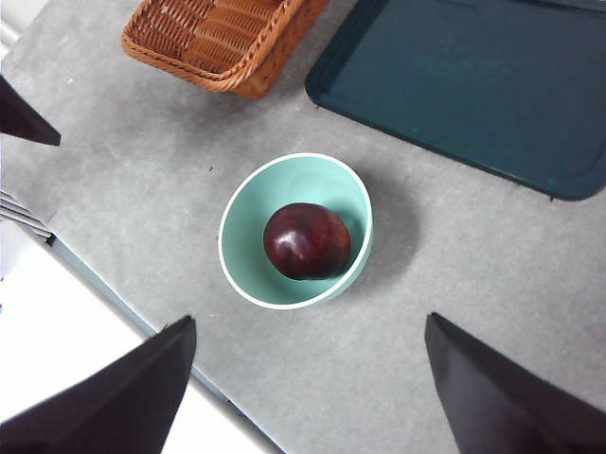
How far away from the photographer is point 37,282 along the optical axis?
461 millimetres

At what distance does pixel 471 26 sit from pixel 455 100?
7.5cm

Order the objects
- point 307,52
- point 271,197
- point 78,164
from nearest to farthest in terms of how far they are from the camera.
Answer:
point 271,197, point 307,52, point 78,164

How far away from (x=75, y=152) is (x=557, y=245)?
1.673 ft

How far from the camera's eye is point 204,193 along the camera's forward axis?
41.9 centimetres

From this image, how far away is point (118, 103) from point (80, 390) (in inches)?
19.87

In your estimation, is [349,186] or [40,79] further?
[40,79]

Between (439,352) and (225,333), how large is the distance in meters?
0.275

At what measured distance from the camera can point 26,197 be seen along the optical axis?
517mm

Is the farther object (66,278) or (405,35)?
(66,278)

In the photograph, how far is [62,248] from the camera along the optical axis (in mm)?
470

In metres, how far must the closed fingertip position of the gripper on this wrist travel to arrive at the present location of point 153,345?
0.044

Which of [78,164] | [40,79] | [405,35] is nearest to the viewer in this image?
[405,35]

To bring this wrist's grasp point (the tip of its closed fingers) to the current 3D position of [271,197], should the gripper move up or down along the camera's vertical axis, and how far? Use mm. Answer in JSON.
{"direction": "up", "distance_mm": 53}

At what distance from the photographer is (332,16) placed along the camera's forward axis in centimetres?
43.6

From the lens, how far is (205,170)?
428mm

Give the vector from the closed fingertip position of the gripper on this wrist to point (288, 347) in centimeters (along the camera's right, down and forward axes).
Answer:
(-1.8, 6.6, 21.1)

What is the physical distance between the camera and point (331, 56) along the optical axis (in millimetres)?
414

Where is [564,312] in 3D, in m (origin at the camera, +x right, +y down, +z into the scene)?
(0.162, 0.056, 0.274)

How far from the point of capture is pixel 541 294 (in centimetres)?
28.2

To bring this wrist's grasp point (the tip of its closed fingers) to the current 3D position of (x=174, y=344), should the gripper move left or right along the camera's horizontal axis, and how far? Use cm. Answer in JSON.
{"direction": "left", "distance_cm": 3.4}

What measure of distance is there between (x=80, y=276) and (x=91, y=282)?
0.056 ft

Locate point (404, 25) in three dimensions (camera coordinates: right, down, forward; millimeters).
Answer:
(87, -186, 396)

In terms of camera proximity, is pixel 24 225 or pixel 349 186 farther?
pixel 24 225

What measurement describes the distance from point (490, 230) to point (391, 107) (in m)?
0.137

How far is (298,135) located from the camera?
0.401 metres

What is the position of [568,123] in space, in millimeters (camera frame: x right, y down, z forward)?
(187, -74, 310)
